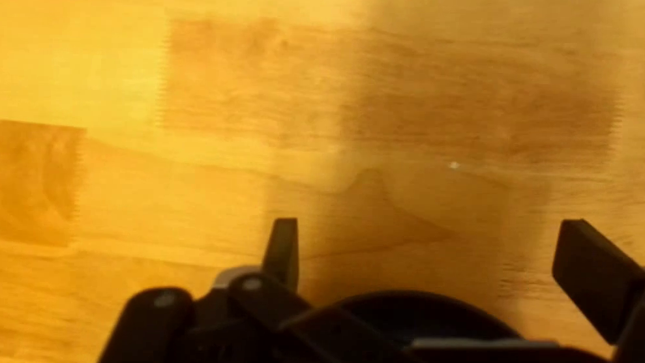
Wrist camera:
Query: Could you work out the distance between the surface at (270, 221) and the surface at (370, 344) in cm?
Result: 21.2cm
Query: What's the distance from my viewpoint to the surface at (413, 113) in cm?
Result: 28.3cm
Query: Need depth of the surface at (642, 288) from the camera. In cm, please.
Result: 11.9cm
Query: Distance of the surface at (512, 12) from the lens in cm?
Result: 27.6cm
Query: depth from camera for the surface at (55, 93)
In cm, please.
Result: 31.4cm
Query: How far is the surface at (82, 30) from where the picture was taken in cm?
Result: 31.2cm
Query: Tell me how far into the scene the surface at (270, 221) sits, measured from the camera. In cm, please.
Result: 29.5cm
